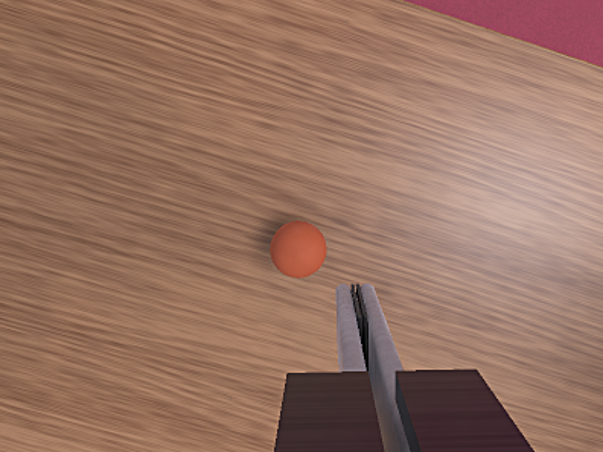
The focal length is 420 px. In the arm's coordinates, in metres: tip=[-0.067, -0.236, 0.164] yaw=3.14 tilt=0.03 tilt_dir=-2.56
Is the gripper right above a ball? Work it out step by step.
Ball: at (297, 248)
Where the gripper would land: (333, 232)
Offset right in the picture ≈ -0.025 m
Offset up in the picture ≈ -0.003 m
Picture right, in the arm's axes = (cos(yaw), sin(yaw)) = (cos(3.14), sin(3.14)) = (-1.000, 0.002)
Picture up, in the arm's axes = (-sin(yaw), cos(yaw)) = (-0.002, -1.000)
Move = offset right × picture right + offset up × picture up = -0.025 × (-1.000, 0.002) + (-0.003) × (-0.002, -1.000) = (0.025, 0.003) m
Goal = tip + move = (-0.067, -0.236) + (0.025, 0.003) = (-0.042, -0.233) m
Length of the move = √(0.025² + 0.003²) = 0.025 m
Lined up (within 0.02 m)? 0.025 ≥ 0.02, so no
